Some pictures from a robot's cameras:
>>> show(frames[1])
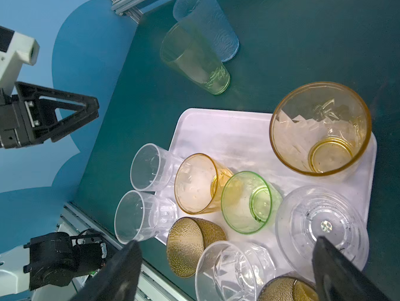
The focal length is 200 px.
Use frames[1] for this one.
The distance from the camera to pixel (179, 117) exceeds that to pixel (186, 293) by ten centimetres.
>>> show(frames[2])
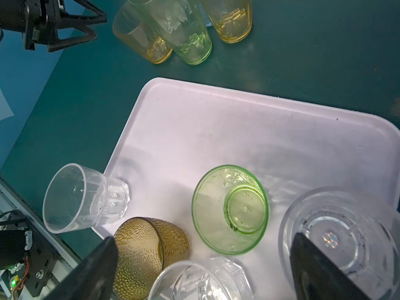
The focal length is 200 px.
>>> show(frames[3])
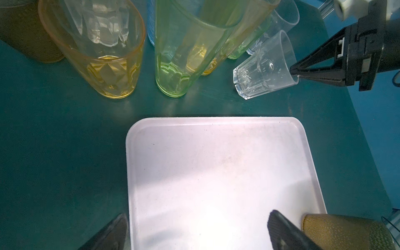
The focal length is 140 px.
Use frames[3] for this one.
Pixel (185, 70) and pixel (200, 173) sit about fourteen centimetres from each other.
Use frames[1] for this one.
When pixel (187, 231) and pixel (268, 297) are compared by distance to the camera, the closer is pixel (268, 297).
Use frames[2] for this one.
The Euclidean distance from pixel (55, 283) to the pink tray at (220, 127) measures thirty-eight centimetres.
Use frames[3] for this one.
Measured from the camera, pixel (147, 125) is twenty-one centimetres away.
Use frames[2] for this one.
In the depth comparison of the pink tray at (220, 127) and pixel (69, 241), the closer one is the pink tray at (220, 127).
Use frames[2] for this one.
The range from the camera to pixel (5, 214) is forty-nine centimetres.
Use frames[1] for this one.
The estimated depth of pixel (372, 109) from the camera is twenty-five centimetres.
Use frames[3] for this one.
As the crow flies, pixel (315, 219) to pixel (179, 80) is thirty-four centimetres.
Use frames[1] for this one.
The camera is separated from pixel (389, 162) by twenty-three centimetres.
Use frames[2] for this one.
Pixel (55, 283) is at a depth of thirty-seven centimetres.
